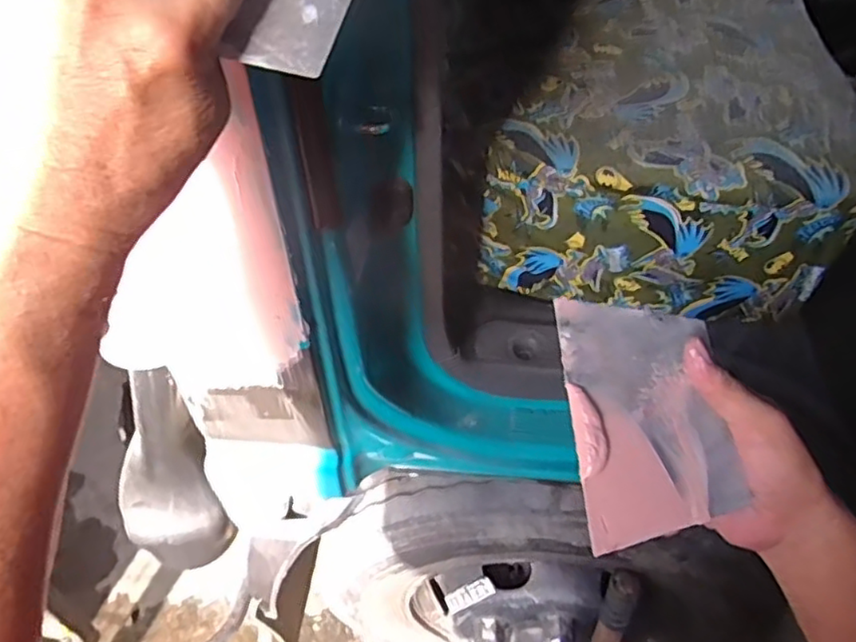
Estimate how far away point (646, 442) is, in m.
0.377
